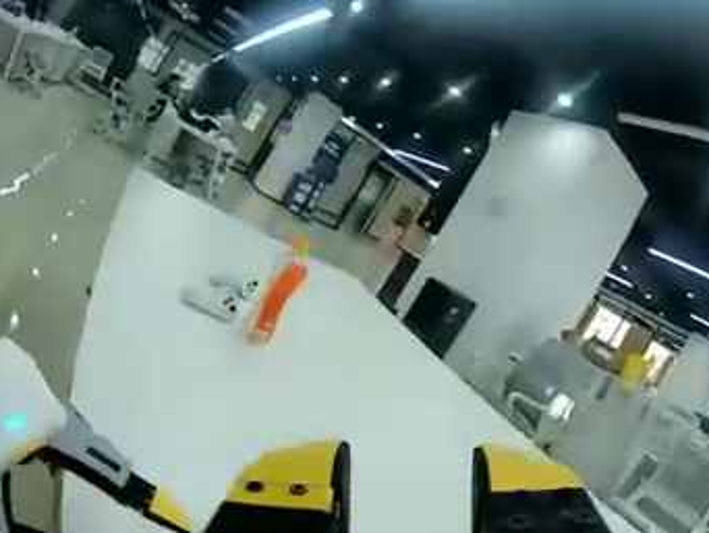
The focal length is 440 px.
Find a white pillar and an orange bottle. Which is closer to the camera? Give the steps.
White pillar: pixel (527, 243), depth: about 313.2 cm
Orange bottle: pixel (293, 272), depth: about 81.6 cm
Comparison: 81.6 < 313.2
Closer to the camera: orange bottle
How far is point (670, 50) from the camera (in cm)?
217.8
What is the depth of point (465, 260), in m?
3.441
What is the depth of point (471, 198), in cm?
370.1
